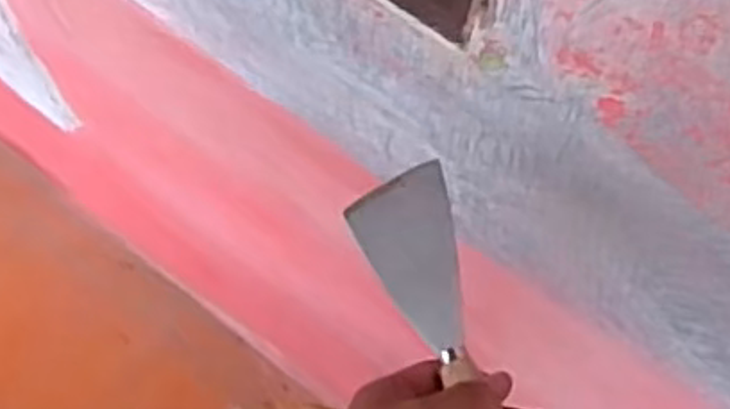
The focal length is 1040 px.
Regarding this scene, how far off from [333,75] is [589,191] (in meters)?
0.237

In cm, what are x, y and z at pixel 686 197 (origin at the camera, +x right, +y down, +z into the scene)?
(19.6, -0.4, 64.8)

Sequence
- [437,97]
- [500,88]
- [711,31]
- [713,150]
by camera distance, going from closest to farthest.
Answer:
[711,31], [713,150], [500,88], [437,97]

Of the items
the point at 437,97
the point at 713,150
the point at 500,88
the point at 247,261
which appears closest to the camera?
the point at 713,150

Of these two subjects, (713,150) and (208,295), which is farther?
(208,295)

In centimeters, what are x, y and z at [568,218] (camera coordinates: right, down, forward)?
(15.0, 1.1, 78.0)

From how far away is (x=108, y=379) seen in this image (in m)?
2.010

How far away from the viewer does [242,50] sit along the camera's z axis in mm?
924

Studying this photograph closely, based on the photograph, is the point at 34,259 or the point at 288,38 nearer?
the point at 288,38

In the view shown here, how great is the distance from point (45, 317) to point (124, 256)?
197 millimetres

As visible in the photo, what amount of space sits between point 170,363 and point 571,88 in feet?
4.931

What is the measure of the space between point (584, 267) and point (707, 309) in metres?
0.109

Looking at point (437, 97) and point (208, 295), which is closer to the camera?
point (437, 97)

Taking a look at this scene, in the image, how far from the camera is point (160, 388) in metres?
1.998

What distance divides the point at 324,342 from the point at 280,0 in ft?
3.861

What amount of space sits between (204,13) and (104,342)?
125.1 centimetres

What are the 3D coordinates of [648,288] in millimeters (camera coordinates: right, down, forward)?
(208, 62, 778)

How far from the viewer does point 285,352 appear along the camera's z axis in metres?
1.994

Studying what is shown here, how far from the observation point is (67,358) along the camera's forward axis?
2012 mm

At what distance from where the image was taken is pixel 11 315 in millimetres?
2029

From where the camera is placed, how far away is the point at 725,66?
0.534 m

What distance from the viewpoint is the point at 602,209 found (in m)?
0.736

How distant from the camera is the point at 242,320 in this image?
1996 mm
